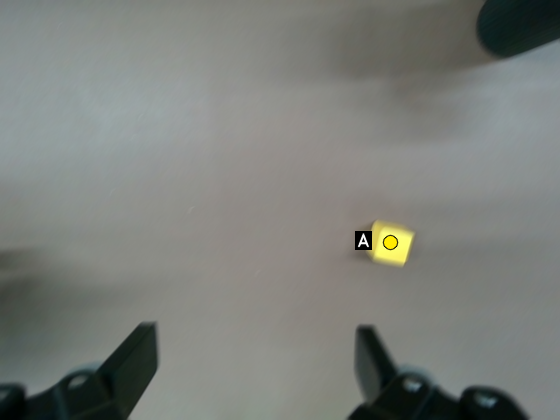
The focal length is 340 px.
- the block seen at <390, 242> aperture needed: 0.064 metres
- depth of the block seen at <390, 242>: 0.511 metres
